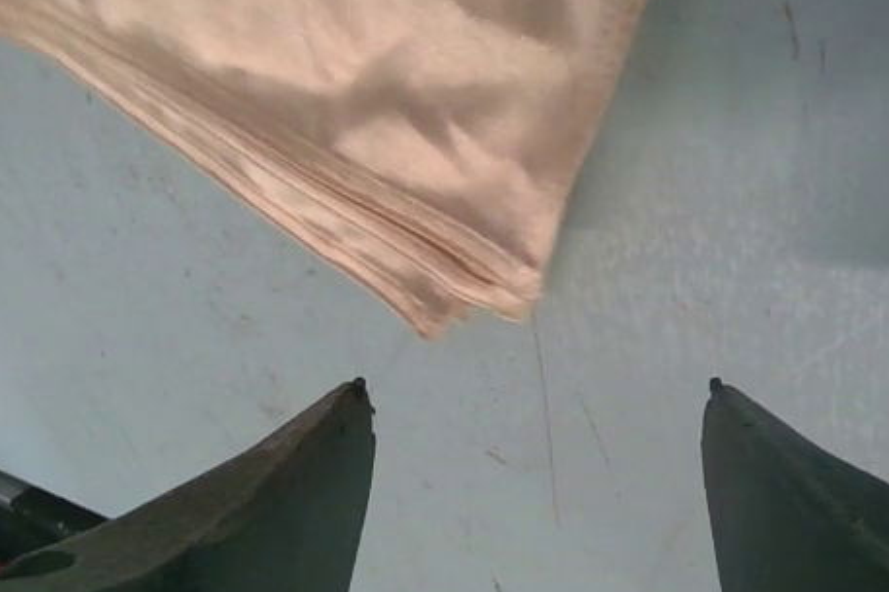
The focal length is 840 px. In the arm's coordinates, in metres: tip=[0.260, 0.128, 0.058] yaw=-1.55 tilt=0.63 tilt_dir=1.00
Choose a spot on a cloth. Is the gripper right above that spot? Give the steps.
Cloth: pixel (345, 4)
Going straight down, the gripper lands at: (650, 280)
Gap right in the image ≈ -0.079 m
Gap up in the image ≈ 0.050 m
Image right, in the arm's axes = (cos(yaw), sin(yaw)) = (cos(-1.55), sin(-1.55)) = (0.021, -1.000)
Image up, in the arm's axes = (-sin(yaw), cos(yaw)) = (1.000, 0.021)
Move = gap right × image right + gap up × image up = -0.079 × (0.021, -1.000) + 0.050 × (1.000, 0.021) = (0.048, 0.080) m
Target = tip + move = (0.260, 0.128) + (0.048, 0.080) = (0.308, 0.208) m
Length of the move = √(0.048² + 0.080²) = 0.093 m
Lined up (within 0.02 m)? 0.093 ≥ 0.02, so no
